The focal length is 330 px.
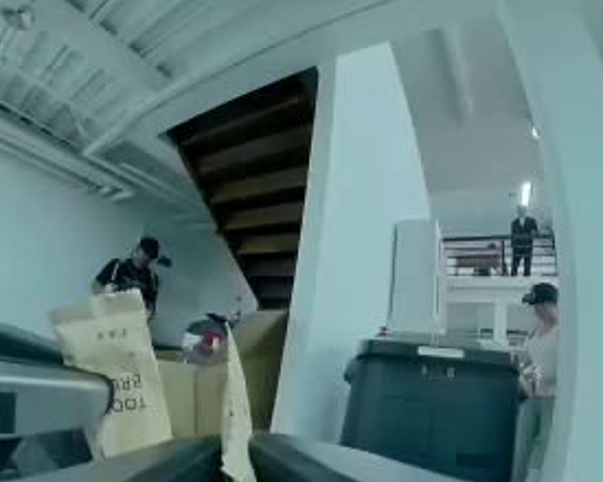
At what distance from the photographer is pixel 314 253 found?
1.283 meters

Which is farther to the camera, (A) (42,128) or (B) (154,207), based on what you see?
(B) (154,207)

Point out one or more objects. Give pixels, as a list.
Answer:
- crumpled paper packet [231, 441]

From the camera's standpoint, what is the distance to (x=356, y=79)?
184.7 cm

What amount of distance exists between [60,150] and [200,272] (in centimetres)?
246.4

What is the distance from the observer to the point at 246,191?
268.5 cm

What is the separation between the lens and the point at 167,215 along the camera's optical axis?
426.7 cm

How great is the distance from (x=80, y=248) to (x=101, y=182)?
0.797 meters

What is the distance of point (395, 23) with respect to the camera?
1.395 m

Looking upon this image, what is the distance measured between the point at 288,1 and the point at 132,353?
1895 mm

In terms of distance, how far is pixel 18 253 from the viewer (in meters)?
2.588

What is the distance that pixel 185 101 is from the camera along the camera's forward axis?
6.667ft

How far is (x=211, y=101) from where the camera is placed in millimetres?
2028

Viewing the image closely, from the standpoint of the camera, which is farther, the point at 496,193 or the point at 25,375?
the point at 496,193

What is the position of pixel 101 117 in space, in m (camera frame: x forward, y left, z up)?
(2.527, 1.728, 1.144)

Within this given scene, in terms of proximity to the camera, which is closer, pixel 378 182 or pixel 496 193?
pixel 378 182

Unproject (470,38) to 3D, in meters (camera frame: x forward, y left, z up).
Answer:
(3.261, -1.899, 2.212)

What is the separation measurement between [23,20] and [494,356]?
246.9 centimetres
